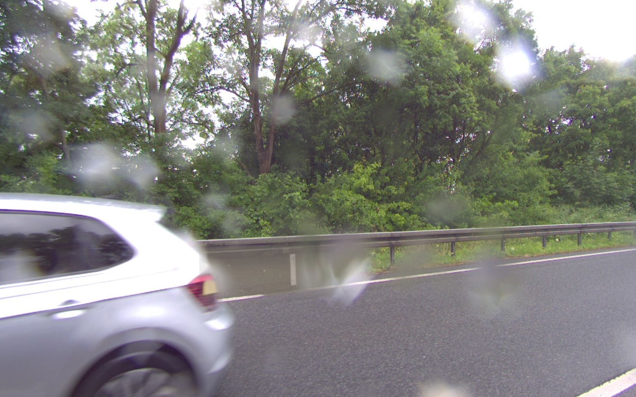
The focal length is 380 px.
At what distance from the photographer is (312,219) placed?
10.0 meters

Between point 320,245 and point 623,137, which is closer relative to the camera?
point 320,245

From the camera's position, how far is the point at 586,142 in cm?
1936

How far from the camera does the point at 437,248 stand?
11.5 m

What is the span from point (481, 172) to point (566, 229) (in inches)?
143

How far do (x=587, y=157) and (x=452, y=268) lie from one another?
15.6 m

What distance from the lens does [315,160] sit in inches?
518

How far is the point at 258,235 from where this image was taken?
2.64 m

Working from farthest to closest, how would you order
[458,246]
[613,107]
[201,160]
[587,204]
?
[613,107] > [587,204] > [458,246] > [201,160]

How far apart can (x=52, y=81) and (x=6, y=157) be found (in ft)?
5.87

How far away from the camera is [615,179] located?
19156 millimetres

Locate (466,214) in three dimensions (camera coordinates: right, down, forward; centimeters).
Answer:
(528, 54, 1349)

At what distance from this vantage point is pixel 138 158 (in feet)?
27.8

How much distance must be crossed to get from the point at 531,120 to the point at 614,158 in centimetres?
460

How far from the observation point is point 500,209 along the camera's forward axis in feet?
43.3

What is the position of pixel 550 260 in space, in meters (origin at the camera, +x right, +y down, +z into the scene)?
(5.41, 1.39, 8.85)

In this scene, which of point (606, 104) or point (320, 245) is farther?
point (606, 104)

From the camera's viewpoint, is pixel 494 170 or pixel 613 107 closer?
pixel 494 170

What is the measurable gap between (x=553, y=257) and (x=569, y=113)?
14.3 metres

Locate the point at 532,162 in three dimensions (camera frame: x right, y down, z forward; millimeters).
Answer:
(11917, -1916, 21059)

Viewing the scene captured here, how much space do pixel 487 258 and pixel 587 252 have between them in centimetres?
358

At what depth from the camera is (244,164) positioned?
13711 mm

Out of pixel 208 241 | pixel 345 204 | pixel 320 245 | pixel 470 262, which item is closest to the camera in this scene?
pixel 208 241
